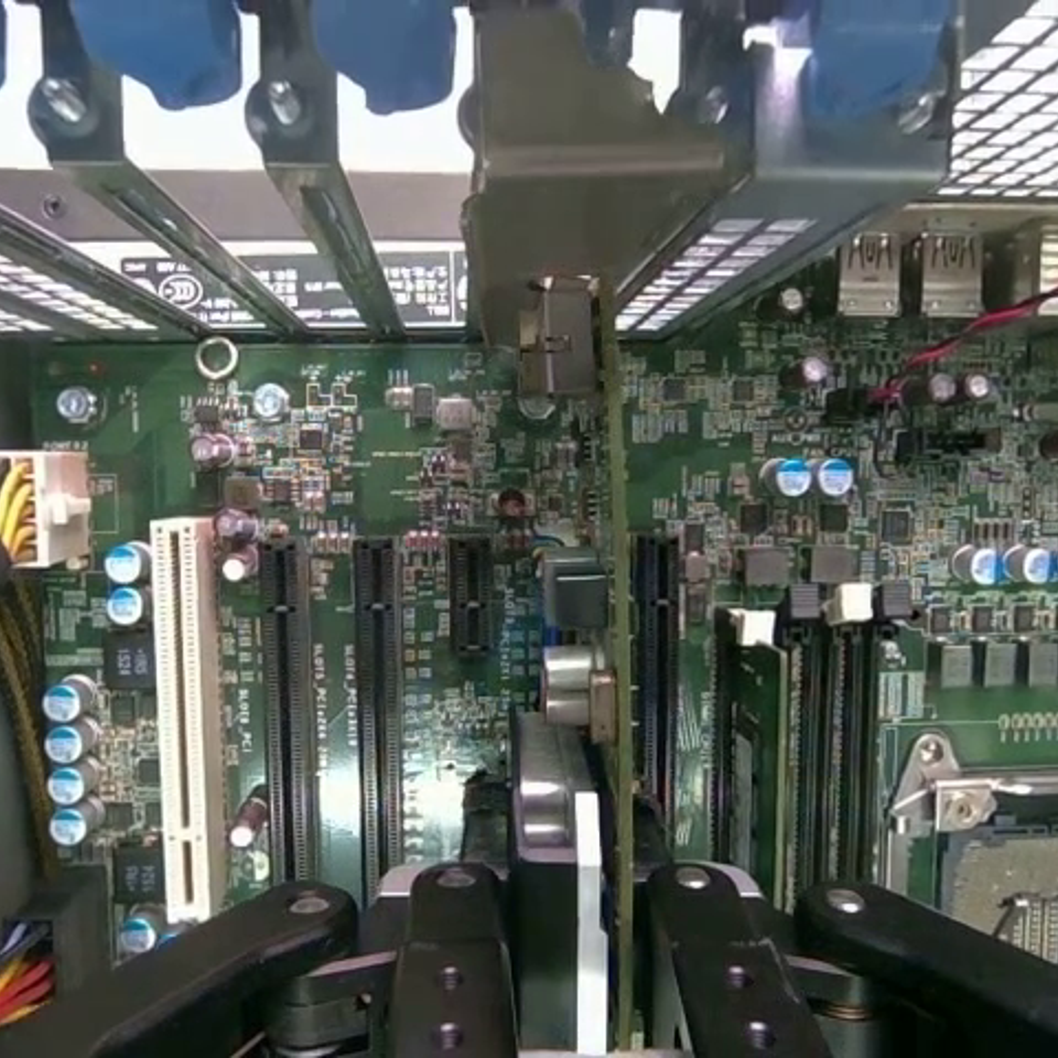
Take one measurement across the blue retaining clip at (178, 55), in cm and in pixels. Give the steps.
Real size ≈ 1.2 cm
Edge pixels: (89, 55), (241, 55)
Size in pixels = 241 - 89 = 152 px
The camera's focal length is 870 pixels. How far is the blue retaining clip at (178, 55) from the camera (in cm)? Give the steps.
Depth = focal length · real size / size in pixels = 870 · 1.2 / 152 = 6.9 cm
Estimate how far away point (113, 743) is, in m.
0.192
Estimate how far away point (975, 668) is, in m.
0.199
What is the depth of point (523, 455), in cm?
19.4
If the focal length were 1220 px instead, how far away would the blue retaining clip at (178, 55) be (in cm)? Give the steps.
Depth = focal length · real size / size in pixels = 1220 · 1.2 / 152 = 9.6 cm
